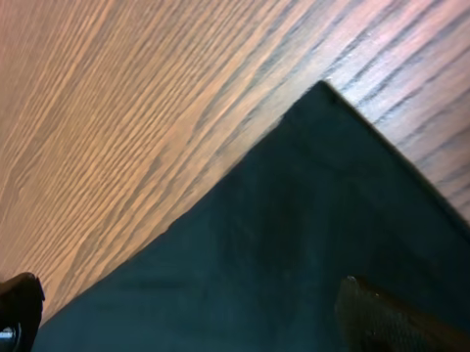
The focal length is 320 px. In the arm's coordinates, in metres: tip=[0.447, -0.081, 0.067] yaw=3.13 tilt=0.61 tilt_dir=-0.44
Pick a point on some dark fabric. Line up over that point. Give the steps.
Dark fabric: pixel (323, 211)
Where the gripper would land: (270, 221)
Offset right in the picture ≈ 0.025 m
Offset up in the picture ≈ 0.008 m
Picture right, in the arm's axes = (cos(yaw), sin(yaw)) = (cos(3.13), sin(3.13)) = (-1.000, 0.012)
Picture up, in the arm's axes = (-sin(yaw), cos(yaw)) = (-0.012, -1.000)
Move = offset right × picture right + offset up × picture up = 0.025 × (-1.000, 0.012) + 0.008 × (-0.012, -1.000) = (-0.025, -0.008) m
New position = tip + move = (0.447, -0.081) + (-0.025, -0.008) = (0.422, -0.089) m
Length of the move = √((-0.025)² + (-0.008)²) = 0.026 m
Already lined up (within 0.02 m)? 0.026 ≥ 0.02, so no
